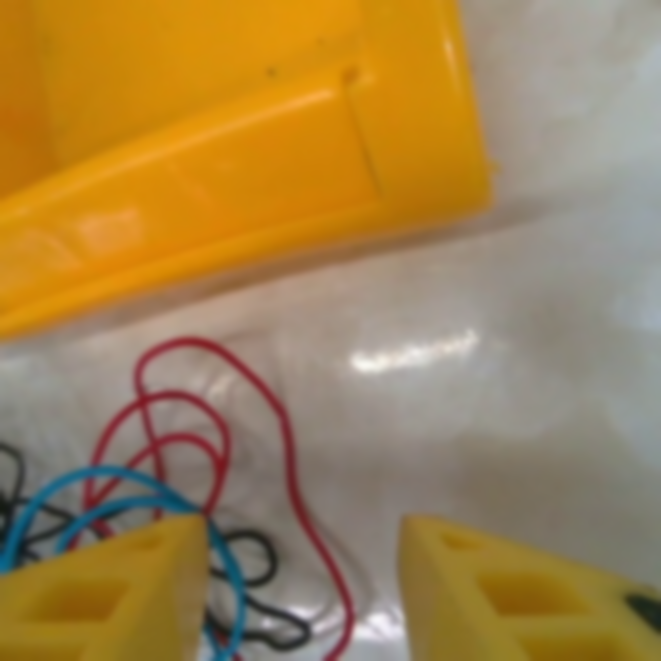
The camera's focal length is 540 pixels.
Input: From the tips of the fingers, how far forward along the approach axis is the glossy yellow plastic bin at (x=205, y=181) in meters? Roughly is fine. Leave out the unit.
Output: 0.02
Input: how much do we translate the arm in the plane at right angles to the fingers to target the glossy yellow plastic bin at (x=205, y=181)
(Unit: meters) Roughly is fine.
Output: 0.02 left / 0.06 up
